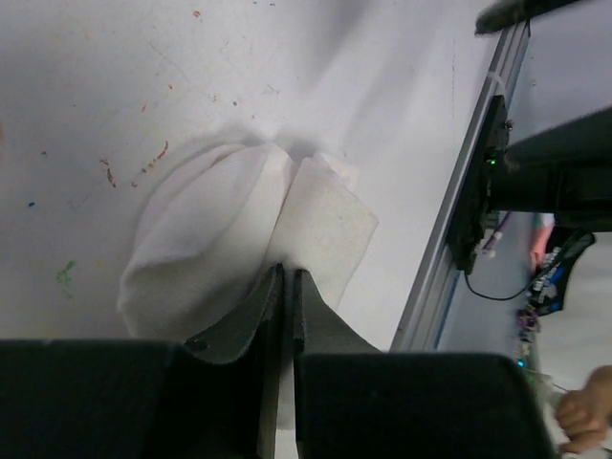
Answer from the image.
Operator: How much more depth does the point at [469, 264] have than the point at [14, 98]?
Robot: Around 278 mm
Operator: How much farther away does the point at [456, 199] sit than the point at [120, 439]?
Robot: Around 317 mm
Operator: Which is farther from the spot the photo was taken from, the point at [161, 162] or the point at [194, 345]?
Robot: The point at [161, 162]
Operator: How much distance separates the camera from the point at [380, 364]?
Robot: Around 33 mm
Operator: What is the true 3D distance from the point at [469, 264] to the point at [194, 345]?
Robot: Around 348 mm
